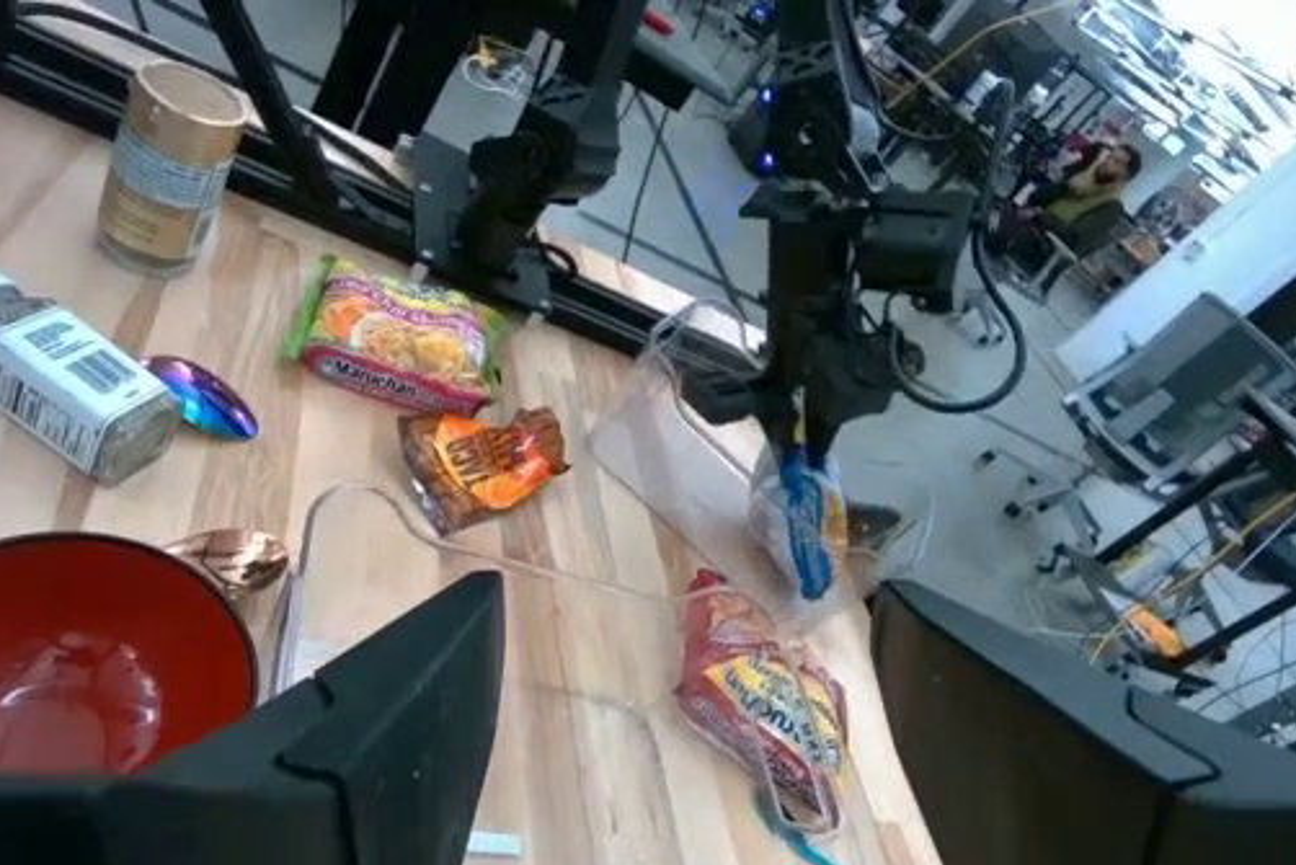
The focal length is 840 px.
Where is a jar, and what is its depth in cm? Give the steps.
Position in the image: (50, 373)
Opposite edges: (14, 419), (84, 323)
Size in pixels = sqrt((84 - 14)^2 + (419 - 323)^2) = 119 px
Real size ≈ 5.4 cm
Depth = focal length * real size / size in pixels = 840 * 5.4 / 119 = 38.1 cm
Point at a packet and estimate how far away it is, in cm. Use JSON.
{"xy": [478, 466], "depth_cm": 54.5}
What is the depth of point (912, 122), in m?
4.95
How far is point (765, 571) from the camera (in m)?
0.68
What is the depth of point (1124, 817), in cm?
6.1
